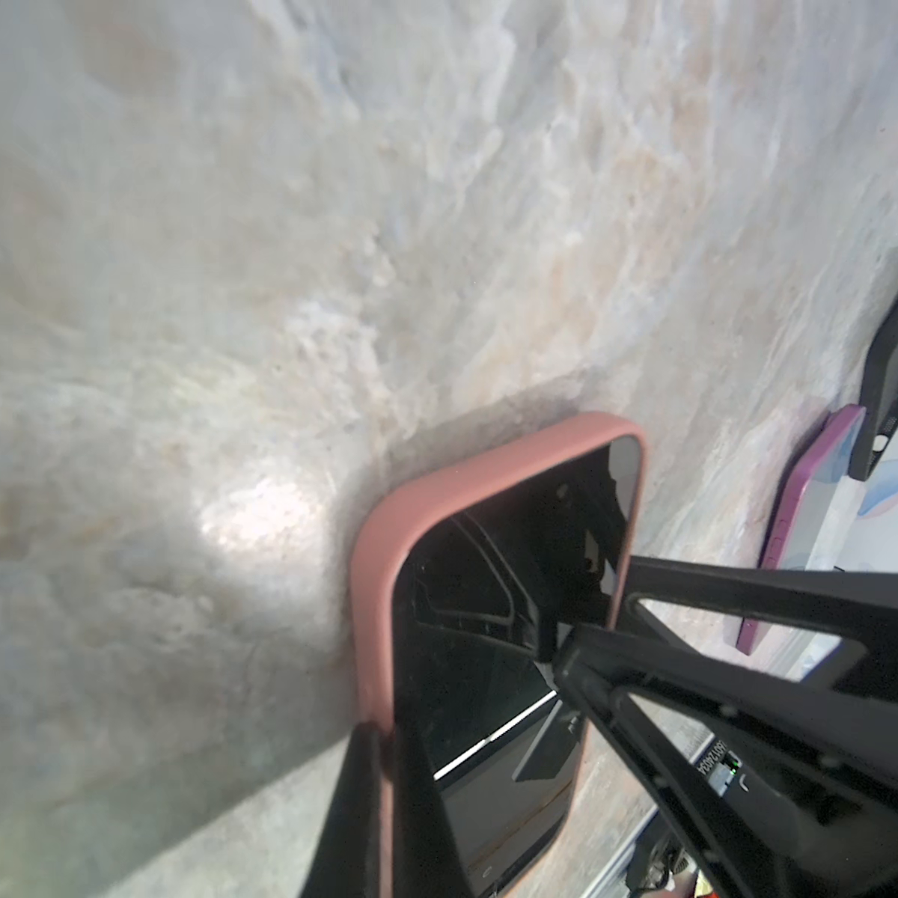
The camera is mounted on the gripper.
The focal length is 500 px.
Should the TCP slide left or right to align with the pink phone case located at (448, 491)?
Options: right | left
-> right
